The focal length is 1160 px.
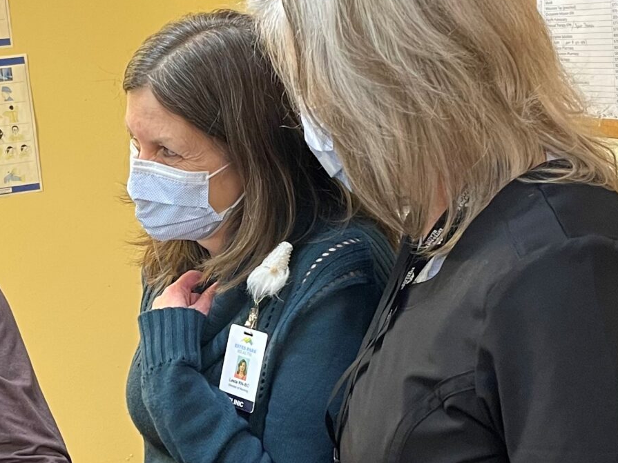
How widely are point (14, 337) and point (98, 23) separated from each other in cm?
242

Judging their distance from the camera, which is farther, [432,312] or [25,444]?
[25,444]

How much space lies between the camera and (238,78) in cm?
137

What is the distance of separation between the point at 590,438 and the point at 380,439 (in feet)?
0.62

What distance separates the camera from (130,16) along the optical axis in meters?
3.87

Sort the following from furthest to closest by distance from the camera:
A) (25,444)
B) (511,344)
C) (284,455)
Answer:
(25,444)
(284,455)
(511,344)

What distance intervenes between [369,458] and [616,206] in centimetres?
29

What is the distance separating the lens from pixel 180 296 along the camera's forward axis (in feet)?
4.52

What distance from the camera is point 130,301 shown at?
3951 mm

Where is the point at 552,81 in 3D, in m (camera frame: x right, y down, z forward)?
(0.21, -0.13, 1.05)

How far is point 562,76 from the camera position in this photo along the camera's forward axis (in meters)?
1.07

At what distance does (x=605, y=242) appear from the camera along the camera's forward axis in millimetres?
929

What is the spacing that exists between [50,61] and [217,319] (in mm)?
2589

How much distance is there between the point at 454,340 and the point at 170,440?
412 mm

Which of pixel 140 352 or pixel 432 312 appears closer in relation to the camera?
pixel 432 312

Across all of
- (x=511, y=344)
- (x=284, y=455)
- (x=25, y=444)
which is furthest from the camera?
(x=25, y=444)

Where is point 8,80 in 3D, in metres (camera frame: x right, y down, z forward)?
(-0.98, -0.49, 3.69)

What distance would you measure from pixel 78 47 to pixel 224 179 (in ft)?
8.37

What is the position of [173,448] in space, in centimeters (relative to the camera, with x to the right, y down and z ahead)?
(-15, 24, 125)

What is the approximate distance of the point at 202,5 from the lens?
158 inches

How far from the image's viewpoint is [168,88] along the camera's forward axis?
1.37m

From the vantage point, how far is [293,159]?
141cm

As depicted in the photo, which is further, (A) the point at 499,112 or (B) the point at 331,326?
(B) the point at 331,326
